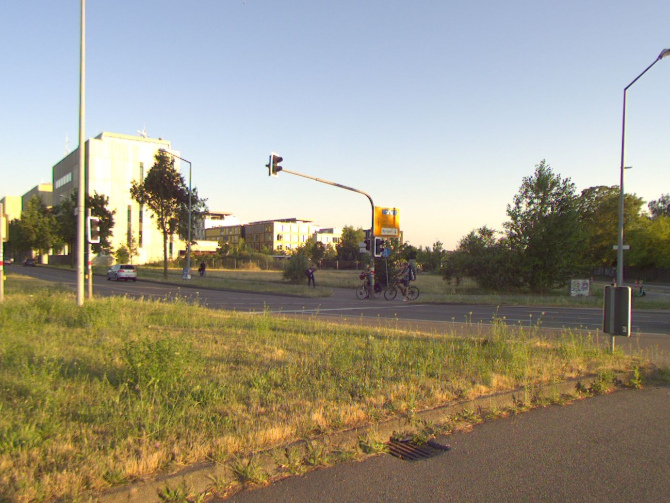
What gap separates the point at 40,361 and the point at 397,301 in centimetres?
1971

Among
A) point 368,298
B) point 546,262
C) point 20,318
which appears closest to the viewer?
point 20,318

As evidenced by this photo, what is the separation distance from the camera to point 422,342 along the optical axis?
8.40 meters

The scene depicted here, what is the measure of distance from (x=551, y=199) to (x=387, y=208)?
12.5m

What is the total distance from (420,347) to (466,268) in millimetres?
24286

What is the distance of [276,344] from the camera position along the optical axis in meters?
8.05

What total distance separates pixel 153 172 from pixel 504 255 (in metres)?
27.3

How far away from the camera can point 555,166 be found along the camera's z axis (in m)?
32.0

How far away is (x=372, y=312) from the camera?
686 inches

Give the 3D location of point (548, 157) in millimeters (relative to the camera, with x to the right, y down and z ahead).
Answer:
(12767, -5400, 31569)

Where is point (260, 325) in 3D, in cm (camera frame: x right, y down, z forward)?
(-135, 129, 920)

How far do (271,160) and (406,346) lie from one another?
49.6ft

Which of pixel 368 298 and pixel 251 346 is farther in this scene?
pixel 368 298

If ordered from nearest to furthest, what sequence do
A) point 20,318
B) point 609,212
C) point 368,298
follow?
point 20,318 → point 368,298 → point 609,212

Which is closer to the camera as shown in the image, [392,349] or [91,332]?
[392,349]

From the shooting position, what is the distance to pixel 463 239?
107ft

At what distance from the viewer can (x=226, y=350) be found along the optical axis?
24.8 feet

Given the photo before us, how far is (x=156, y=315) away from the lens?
38.2ft

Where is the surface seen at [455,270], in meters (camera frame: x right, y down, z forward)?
(7.61, 1.14, 32.83)

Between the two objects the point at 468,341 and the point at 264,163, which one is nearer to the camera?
the point at 468,341

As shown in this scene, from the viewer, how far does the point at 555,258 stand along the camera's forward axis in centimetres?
3071

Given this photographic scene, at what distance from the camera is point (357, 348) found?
7.66 meters

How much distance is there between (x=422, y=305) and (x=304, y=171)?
7.69 metres
